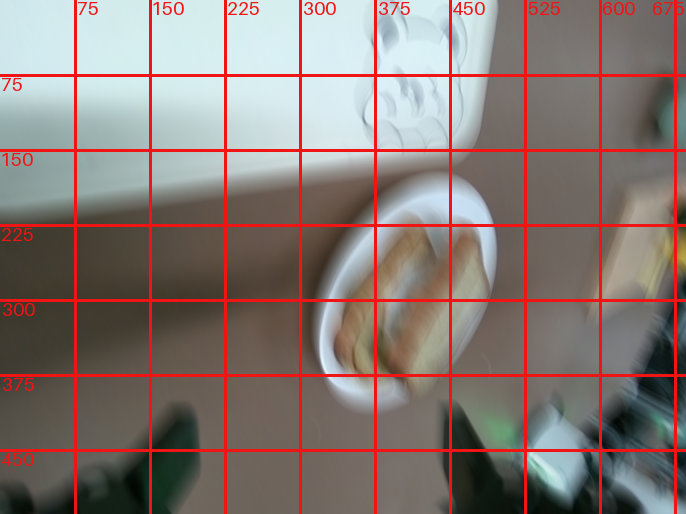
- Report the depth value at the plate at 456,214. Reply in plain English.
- 39.4 centimeters or so.
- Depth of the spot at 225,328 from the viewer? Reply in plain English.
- About 31.0 centimeters from the camera.
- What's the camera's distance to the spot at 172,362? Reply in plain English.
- It's about 29.3 centimeters away.
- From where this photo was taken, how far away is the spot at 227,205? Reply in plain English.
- I'd say 27.6 centimeters.
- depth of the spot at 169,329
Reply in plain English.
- 28.3 centimeters, roughly.
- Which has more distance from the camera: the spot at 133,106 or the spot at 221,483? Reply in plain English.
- That's the spot at 221,483.
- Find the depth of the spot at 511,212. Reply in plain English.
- It's about 49.7 centimeters away.
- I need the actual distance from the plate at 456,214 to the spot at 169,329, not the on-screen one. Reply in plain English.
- ~26.6 centimeters
